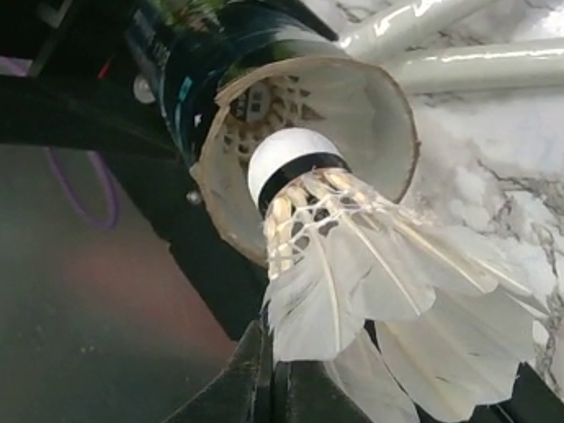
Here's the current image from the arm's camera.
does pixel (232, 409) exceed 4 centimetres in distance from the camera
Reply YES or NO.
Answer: YES
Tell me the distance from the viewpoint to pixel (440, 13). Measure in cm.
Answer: 37.2 centimetres
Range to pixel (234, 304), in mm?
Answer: 484 millimetres
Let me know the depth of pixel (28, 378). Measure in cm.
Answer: 60.0 centimetres
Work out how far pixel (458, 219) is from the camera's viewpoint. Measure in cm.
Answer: 40.3 centimetres
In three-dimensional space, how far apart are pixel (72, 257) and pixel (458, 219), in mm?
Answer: 343 millimetres
